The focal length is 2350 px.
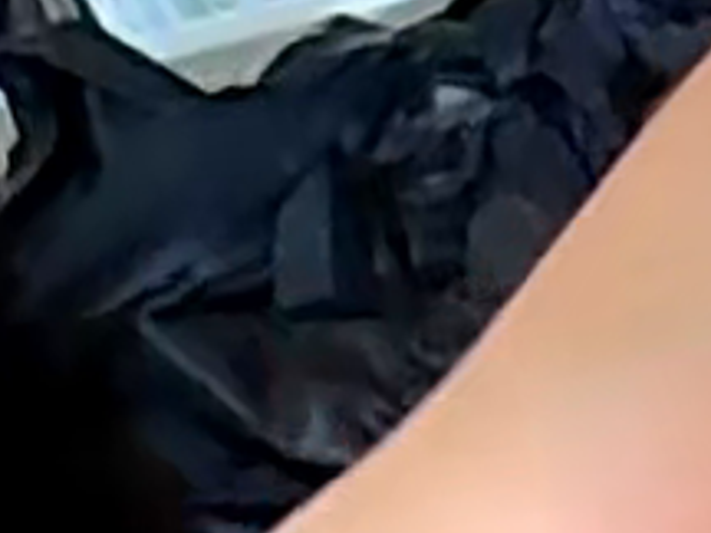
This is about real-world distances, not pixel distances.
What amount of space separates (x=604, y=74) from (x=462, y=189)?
0.340 feet

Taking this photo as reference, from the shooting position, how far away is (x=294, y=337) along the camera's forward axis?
1226 millimetres

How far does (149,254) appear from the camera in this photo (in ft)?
3.976

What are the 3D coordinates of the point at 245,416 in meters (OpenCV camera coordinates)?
(-0.055, 0.074, 1.171)

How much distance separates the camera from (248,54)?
1289 millimetres

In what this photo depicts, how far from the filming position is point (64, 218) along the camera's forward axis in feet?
3.938

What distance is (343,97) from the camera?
4.105ft

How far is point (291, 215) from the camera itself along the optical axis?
1.234 metres

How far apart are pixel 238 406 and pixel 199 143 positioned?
0.146 meters

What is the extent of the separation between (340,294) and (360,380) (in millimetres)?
70

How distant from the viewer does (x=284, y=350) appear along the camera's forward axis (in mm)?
1215

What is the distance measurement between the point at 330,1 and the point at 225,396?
245 mm

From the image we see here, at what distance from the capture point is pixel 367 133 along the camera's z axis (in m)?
1.251

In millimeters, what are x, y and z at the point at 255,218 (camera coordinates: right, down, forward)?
(-52, -25, 1227)

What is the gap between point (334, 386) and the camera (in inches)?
46.80

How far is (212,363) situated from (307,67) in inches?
6.68

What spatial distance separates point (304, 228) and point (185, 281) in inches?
2.77

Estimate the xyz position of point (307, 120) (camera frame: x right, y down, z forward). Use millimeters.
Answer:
(-25, -77, 1239)
